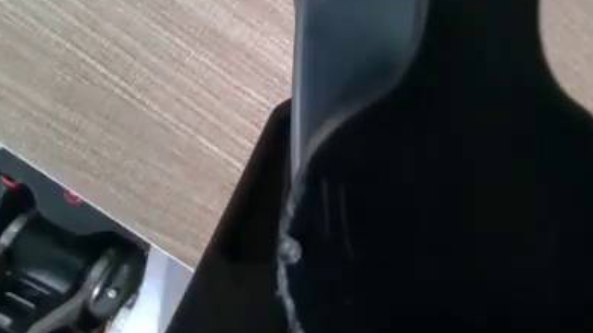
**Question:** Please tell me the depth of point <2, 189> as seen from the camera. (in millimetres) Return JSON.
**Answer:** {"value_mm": 824}

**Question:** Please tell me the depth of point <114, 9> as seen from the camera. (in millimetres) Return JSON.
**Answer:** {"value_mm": 275}

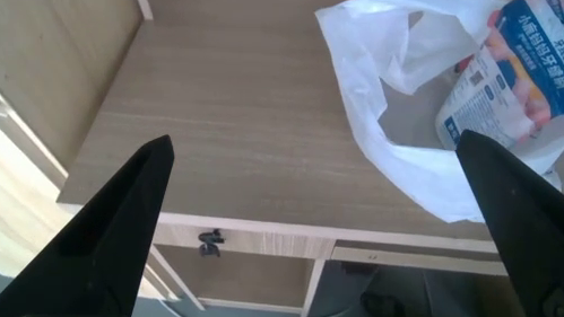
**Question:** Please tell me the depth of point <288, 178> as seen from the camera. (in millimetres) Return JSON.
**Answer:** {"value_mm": 429}

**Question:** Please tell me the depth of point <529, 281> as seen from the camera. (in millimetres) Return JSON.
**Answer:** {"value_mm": 90}

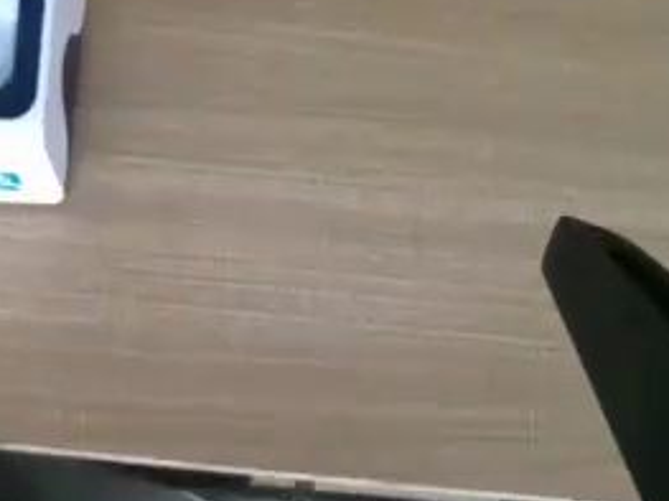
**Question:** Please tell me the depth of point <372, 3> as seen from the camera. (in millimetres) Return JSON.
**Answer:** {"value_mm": 422}

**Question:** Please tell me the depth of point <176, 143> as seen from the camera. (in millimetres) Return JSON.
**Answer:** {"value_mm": 385}

